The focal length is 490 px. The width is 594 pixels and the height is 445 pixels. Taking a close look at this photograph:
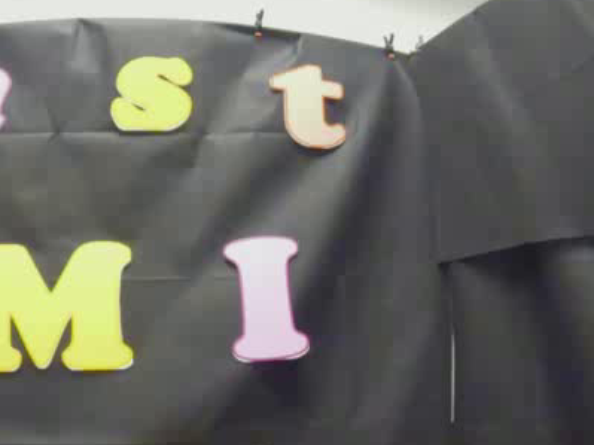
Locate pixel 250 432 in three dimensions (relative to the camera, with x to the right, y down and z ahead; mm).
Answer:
(-95, 508, 934)

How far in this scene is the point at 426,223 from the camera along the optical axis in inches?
48.83

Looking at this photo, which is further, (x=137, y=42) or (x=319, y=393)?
(x=137, y=42)

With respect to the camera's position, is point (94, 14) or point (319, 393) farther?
point (94, 14)

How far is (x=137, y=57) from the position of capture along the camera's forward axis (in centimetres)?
115.8

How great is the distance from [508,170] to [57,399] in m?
1.125

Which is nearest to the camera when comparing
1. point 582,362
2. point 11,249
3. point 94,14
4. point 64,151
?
point 582,362

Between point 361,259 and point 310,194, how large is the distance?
8.62 inches

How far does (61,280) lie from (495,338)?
0.973m

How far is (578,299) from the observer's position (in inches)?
31.52

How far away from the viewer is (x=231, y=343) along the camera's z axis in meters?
0.988

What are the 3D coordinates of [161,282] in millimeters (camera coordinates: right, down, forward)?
(-295, 142, 1011)

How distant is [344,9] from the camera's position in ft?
4.842

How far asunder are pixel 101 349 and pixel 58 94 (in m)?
0.715

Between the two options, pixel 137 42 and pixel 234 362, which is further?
pixel 137 42

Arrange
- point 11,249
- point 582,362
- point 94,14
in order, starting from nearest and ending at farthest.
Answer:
point 582,362, point 11,249, point 94,14

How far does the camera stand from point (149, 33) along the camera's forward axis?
1.191 m

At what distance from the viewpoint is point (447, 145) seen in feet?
4.036

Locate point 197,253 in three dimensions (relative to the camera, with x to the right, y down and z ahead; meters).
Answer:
(-0.221, 0.076, 1.052)

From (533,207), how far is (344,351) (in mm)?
574

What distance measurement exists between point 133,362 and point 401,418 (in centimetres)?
65.1

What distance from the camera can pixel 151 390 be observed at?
35.34 inches

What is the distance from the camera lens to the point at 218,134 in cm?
117.5
